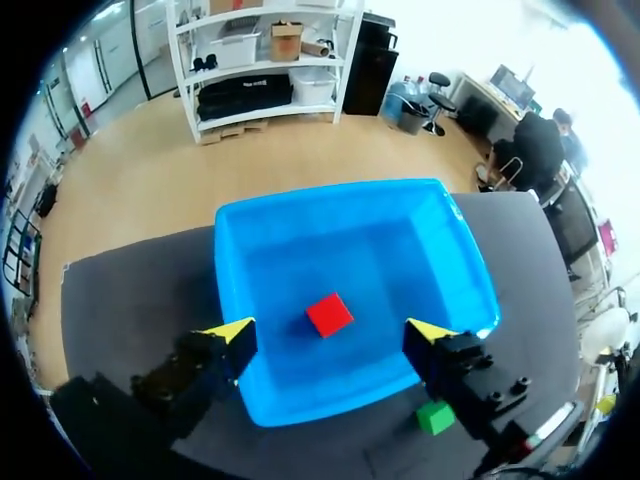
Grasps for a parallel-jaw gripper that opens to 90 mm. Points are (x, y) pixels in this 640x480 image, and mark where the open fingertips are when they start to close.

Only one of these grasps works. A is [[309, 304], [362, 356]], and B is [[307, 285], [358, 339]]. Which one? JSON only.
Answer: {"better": "B", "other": "blocked"}

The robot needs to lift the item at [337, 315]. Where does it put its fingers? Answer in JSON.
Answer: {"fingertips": [[301, 331], [348, 302]]}

